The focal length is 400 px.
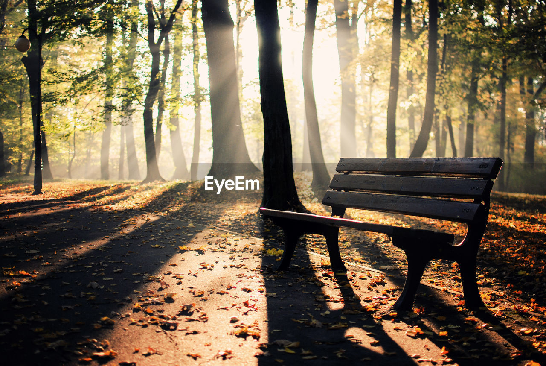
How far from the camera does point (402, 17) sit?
59.5 ft

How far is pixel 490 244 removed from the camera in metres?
6.21

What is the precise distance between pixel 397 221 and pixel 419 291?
4456mm

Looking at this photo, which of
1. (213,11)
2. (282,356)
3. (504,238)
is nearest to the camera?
(282,356)

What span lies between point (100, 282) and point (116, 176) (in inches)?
2223

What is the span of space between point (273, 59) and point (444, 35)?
12.6 m

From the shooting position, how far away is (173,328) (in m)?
3.09

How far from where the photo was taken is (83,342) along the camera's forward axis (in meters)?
2.75

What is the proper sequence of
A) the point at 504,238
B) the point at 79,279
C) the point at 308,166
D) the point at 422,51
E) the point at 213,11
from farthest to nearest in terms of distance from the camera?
the point at 308,166 → the point at 422,51 → the point at 213,11 → the point at 504,238 → the point at 79,279

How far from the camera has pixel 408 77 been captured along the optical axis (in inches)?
778

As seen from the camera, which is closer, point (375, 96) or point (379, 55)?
point (379, 55)

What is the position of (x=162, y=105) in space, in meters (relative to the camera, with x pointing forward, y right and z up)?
(18.88, -5.21, 3.66)

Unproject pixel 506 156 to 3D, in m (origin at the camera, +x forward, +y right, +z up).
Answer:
(31.00, 18.07, 2.08)

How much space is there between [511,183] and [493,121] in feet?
27.3

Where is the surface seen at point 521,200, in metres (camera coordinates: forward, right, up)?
(12.12, 7.50, -0.54)

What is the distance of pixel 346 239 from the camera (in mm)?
6656

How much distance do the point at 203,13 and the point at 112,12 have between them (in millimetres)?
7588

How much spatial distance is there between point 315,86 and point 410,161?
1215 inches

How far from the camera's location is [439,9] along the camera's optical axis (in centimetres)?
1551

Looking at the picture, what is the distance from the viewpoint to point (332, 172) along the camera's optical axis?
904 inches

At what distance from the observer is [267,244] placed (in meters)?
6.25

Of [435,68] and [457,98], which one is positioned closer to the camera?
[435,68]

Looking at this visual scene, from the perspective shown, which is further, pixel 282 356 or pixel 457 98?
pixel 457 98
